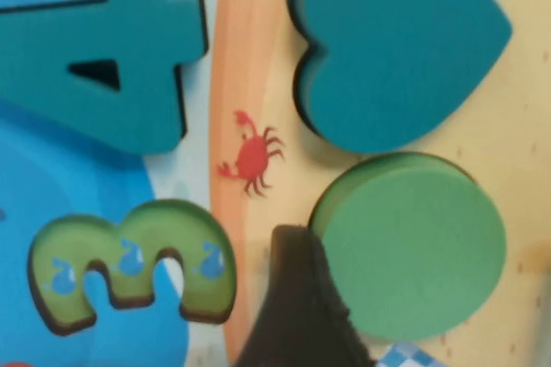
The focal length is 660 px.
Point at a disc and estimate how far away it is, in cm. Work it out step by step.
Position in the image: (409, 244)
Edges: (376, 157), (453, 327)
Size in pixels = √((453 − 376)² + (327 − 157)²) = 187 px
Actual size ≈ 3.4 cm
Depth = focal length × actual size / size in pixels = 660 × 3.4 / 187 = 12.0 cm
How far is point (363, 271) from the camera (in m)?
0.118
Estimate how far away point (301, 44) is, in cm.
11.2
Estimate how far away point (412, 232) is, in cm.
11.6
